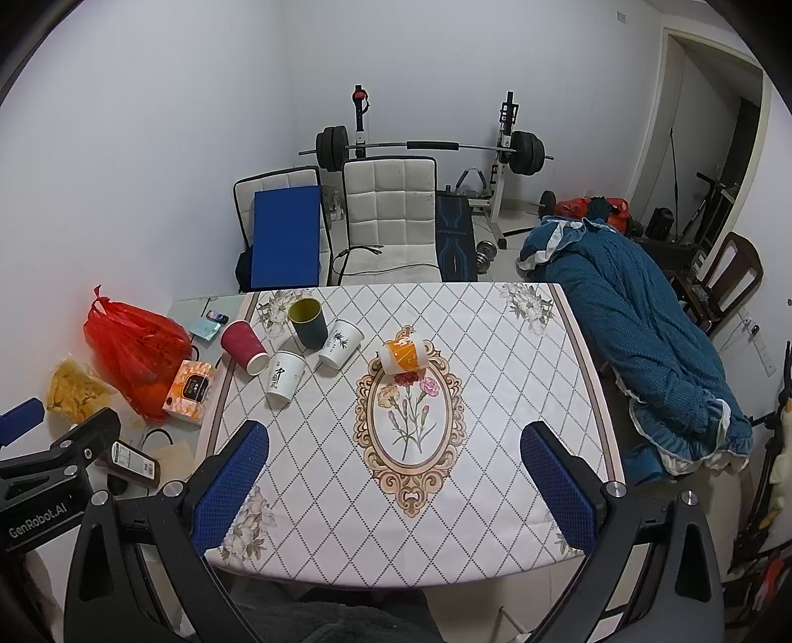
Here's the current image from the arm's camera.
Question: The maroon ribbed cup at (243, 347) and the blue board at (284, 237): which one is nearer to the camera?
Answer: Looks like the maroon ribbed cup.

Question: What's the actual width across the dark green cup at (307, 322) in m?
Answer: 0.068 m

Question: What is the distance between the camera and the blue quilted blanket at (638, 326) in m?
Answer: About 1.085 m.

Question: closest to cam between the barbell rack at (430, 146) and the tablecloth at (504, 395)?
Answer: the tablecloth

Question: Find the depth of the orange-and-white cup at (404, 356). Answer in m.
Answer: Its depth is about 0.581 m.

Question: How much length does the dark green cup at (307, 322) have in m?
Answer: Estimated 0.122 m.

